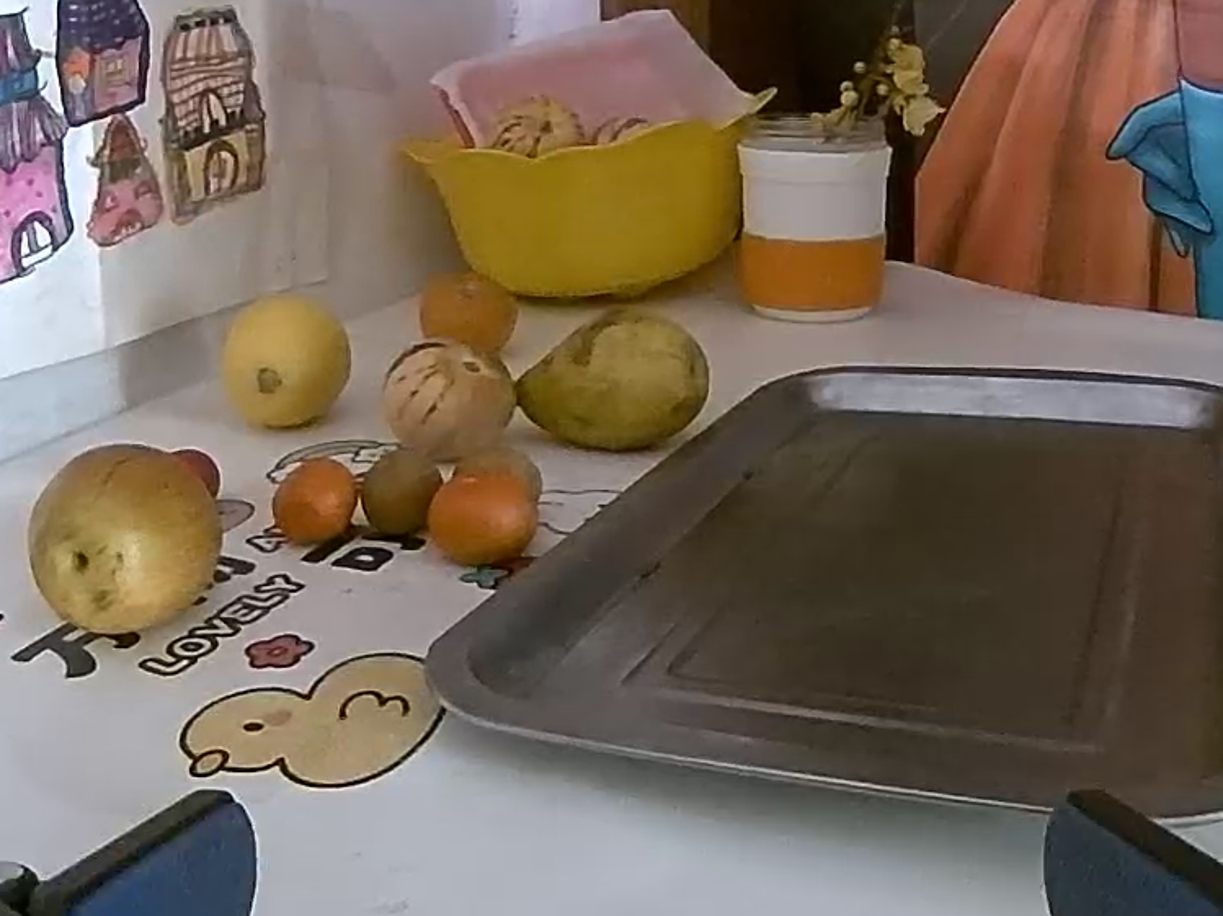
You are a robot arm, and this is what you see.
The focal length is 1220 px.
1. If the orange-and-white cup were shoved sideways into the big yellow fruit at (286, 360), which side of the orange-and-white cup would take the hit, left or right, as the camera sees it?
Left
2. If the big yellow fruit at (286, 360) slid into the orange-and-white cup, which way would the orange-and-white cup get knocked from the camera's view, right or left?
Right
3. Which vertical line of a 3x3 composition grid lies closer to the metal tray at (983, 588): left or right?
Right
